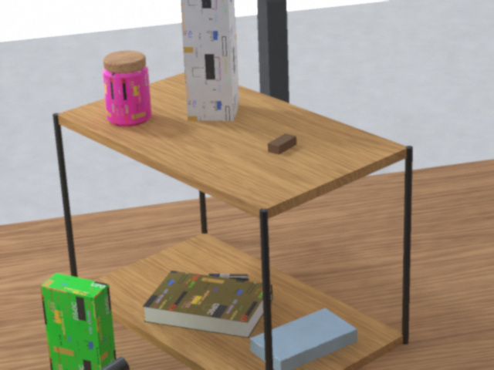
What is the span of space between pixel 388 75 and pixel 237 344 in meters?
3.599

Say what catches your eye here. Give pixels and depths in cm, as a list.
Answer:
- block [282,143]: 170.2 cm
- book [207,304]: 188.7 cm

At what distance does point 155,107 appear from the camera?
74.13 inches

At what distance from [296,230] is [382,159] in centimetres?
54.0

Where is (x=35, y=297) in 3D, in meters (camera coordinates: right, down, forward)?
(-0.349, 0.186, 2.013)

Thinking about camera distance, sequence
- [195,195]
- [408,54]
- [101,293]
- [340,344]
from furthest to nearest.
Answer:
1. [408,54]
2. [195,195]
3. [340,344]
4. [101,293]

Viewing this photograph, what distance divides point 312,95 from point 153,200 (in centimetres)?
114.0

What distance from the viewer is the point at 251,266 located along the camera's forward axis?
6.721 ft

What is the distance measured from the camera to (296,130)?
5.833 ft

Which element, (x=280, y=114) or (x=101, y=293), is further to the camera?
(x=280, y=114)

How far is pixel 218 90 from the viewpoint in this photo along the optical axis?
180.1 cm

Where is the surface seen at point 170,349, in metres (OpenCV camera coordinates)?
(-0.116, 0.248, 1.835)

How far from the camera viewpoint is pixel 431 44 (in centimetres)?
566.0

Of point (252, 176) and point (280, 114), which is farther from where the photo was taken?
point (280, 114)

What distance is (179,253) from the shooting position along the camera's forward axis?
2.098m

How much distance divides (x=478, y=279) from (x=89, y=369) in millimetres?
676

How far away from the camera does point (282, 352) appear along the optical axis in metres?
1.765

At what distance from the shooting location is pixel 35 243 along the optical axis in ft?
7.177
